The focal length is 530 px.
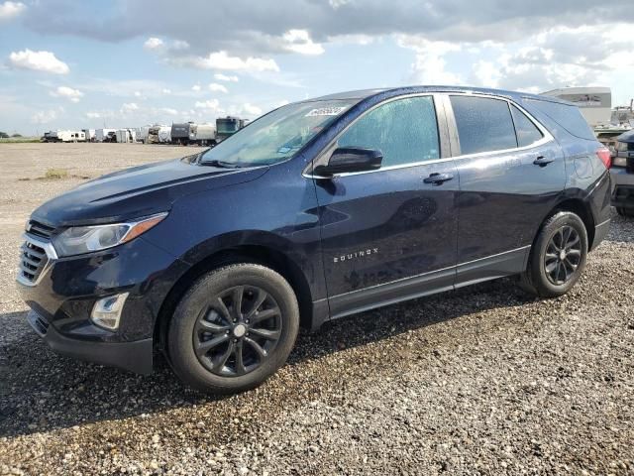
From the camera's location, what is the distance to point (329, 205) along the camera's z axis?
3.33 metres

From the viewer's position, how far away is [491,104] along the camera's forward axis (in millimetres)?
4367

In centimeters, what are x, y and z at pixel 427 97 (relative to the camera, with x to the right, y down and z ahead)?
(83, -105, 399)

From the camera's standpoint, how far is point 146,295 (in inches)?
112

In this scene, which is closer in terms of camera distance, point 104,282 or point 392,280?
point 104,282

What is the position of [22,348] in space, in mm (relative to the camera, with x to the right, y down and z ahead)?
(-2138, 801, 3871)

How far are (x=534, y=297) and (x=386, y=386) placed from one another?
2213 mm

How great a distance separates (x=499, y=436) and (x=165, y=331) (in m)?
1.88

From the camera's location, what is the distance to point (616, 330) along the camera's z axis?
4.12m

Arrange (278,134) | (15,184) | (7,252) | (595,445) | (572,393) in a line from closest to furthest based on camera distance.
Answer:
(595,445) → (572,393) → (278,134) → (7,252) → (15,184)

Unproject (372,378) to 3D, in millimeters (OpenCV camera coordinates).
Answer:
(357, 893, 3400)

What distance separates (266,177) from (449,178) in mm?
1403

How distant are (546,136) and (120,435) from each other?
13.0ft

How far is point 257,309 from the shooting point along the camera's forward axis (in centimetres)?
318

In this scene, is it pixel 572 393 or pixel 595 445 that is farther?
pixel 572 393

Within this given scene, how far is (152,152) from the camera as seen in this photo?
38688 millimetres

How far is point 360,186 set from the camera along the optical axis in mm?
3449

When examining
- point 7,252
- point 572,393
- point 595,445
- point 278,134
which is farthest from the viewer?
point 7,252

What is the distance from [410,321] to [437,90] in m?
1.83

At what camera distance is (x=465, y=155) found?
13.2ft

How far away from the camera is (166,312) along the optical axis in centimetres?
301

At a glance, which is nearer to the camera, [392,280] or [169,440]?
[169,440]

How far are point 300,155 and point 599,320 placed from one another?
2831mm
